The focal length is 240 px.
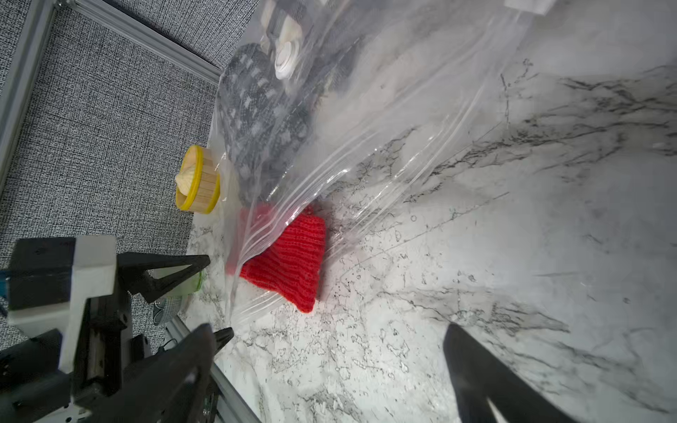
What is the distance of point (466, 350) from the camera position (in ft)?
0.265

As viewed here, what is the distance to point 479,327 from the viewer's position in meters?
0.175

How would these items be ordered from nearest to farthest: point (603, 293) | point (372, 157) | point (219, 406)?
point (603, 293) < point (372, 157) < point (219, 406)

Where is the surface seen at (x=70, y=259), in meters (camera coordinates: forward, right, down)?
(0.153, -0.169, 0.031)

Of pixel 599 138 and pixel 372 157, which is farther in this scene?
pixel 372 157

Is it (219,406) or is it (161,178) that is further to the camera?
(161,178)

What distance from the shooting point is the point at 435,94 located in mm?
229

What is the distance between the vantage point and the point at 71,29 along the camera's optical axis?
1.977 ft

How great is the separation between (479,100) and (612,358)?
0.180 m

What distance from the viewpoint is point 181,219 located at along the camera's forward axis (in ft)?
2.493

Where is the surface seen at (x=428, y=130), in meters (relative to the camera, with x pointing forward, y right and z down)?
(0.230, 0.094, -0.071)

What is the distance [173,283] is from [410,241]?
0.247 m

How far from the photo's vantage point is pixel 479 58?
206mm

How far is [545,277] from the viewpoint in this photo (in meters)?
0.155

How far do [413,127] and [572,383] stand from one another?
209 mm

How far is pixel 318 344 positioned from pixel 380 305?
0.333ft

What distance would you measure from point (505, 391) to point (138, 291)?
0.963 ft

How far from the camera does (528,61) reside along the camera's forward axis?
0.180 m

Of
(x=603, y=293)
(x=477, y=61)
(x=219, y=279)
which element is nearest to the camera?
(x=603, y=293)

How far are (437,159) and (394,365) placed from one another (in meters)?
0.180

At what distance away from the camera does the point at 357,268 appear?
0.263m

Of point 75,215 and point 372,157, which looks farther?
point 75,215

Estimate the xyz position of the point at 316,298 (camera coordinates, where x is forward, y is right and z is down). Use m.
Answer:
(0.300, -0.021, 0.106)
